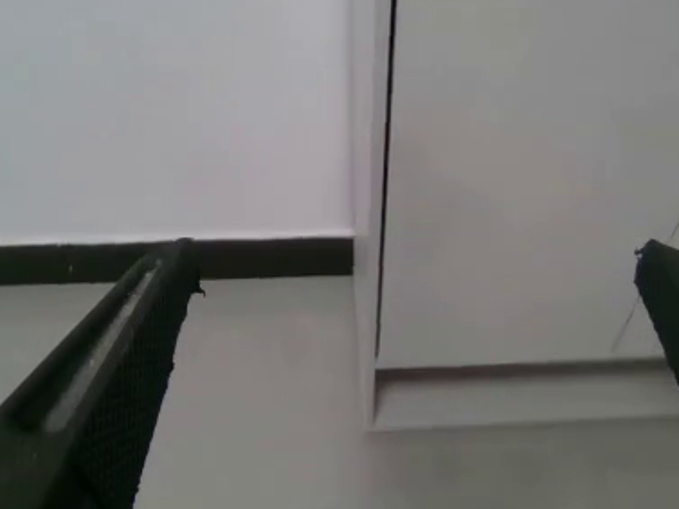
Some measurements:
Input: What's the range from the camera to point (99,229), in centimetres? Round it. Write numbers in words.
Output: Sixty-six centimetres
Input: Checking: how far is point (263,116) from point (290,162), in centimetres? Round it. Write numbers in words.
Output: Six centimetres
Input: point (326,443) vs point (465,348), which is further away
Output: Point (326,443)
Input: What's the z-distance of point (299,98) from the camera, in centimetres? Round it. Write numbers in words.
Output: Fifty-seven centimetres
